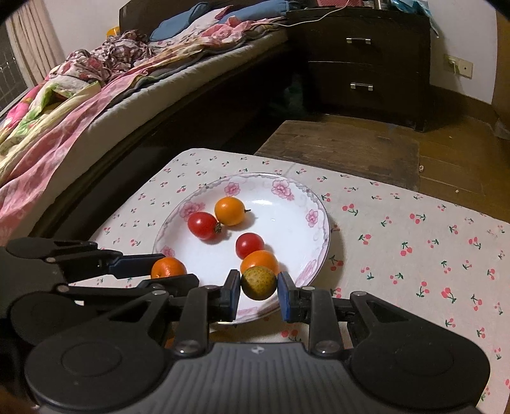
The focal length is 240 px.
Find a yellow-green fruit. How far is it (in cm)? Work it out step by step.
Location: (259, 279)
Endpoints: (258, 266), (258, 300)
Span in the image = 300 − 266 = 34 px
Actual span ≈ 2.1 cm
Distance = focal length × actual span ÷ span in the image = 240 × 2.1 ÷ 34 = 14.8 cm
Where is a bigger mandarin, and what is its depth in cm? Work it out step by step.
Location: (261, 258)
Endpoints: (242, 261), (278, 262)
Span in the image = √((278 − 242)² + (262 − 261)²) = 36 px
Actual span ≈ 3.1 cm
Distance = focal length × actual span ÷ span in the image = 240 × 3.1 ÷ 36 = 20.7 cm
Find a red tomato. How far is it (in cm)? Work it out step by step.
Location: (248, 243)
Endpoints: (235, 250), (261, 237)
Span in the image = √((261 − 235)² + (250 − 237)²) = 29 px
Actual span ≈ 2.8 cm
Distance = focal length × actual span ÷ span in the image = 240 × 2.8 ÷ 29 = 23.2 cm
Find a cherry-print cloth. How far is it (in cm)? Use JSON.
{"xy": [431, 256], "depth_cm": 19.4}
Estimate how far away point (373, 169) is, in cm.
31.9
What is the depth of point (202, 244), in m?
0.27
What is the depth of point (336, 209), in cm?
26.4
